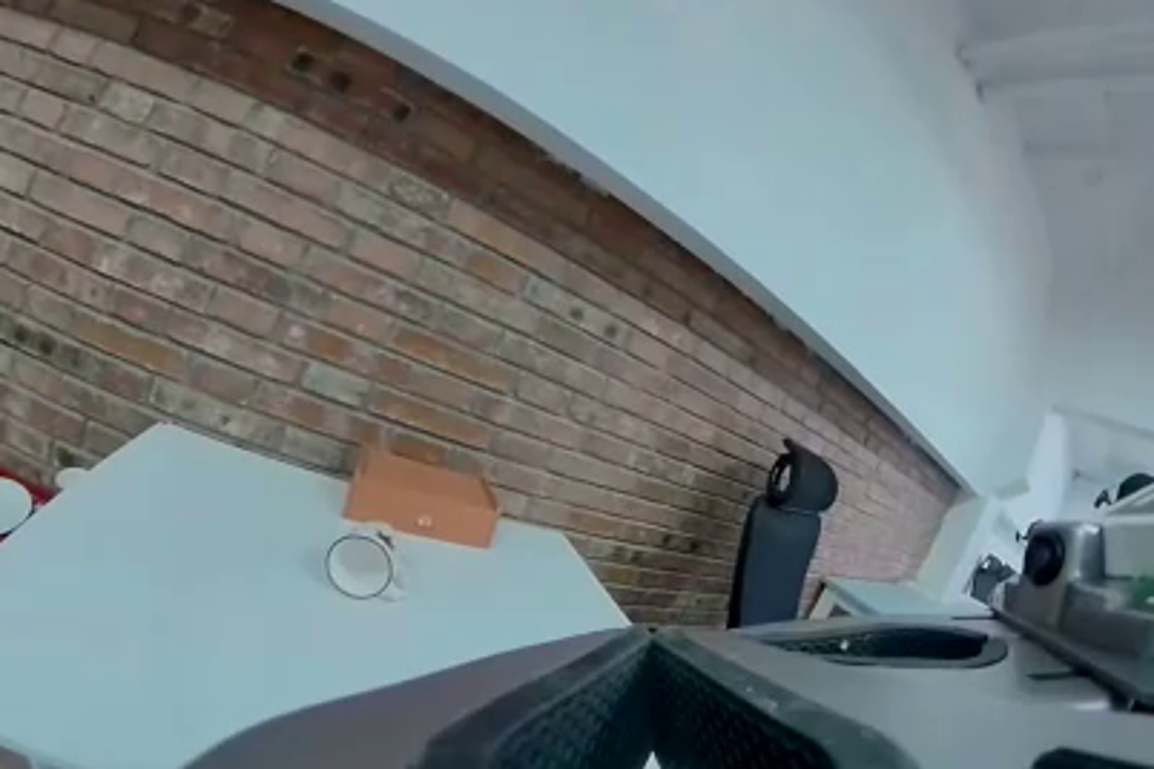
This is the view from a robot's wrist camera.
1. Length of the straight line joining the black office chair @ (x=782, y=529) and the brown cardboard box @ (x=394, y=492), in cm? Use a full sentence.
From the black office chair @ (x=782, y=529) to the brown cardboard box @ (x=394, y=492) it is 81.4 cm.
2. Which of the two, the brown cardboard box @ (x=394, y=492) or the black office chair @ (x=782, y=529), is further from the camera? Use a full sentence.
Of the brown cardboard box @ (x=394, y=492) and the black office chair @ (x=782, y=529), the one sitting further away is the black office chair.
